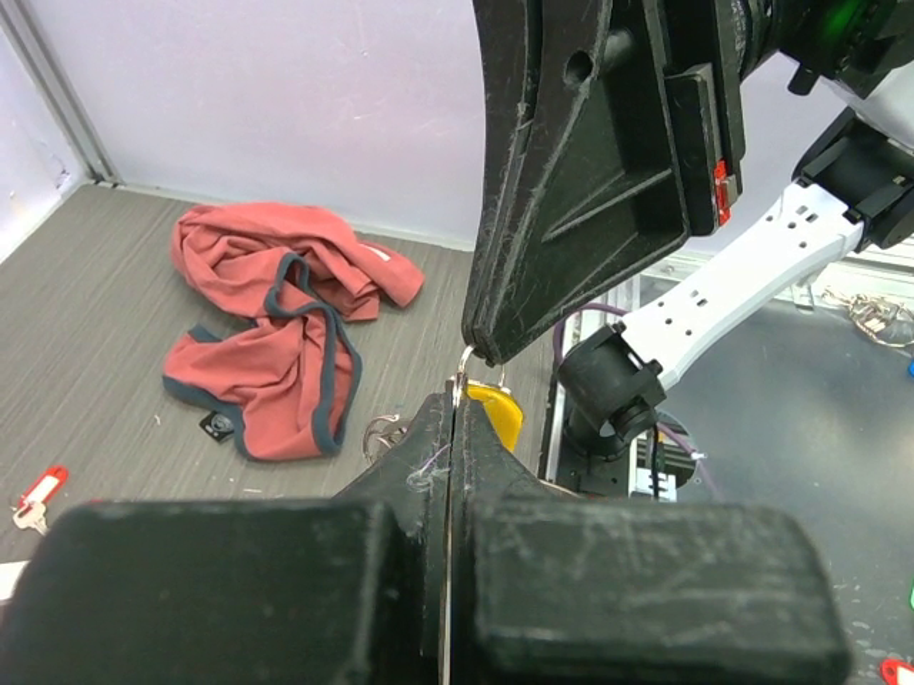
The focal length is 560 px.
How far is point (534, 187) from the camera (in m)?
0.15
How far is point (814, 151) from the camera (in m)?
0.44
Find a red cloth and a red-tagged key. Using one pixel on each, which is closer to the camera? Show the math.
Red cloth: pixel (283, 377), depth ≈ 58.3 cm
Red-tagged key: pixel (52, 478), depth ≈ 52.7 cm
Depths: 52.7 < 58.3
Closer: red-tagged key
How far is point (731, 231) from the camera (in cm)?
71.9
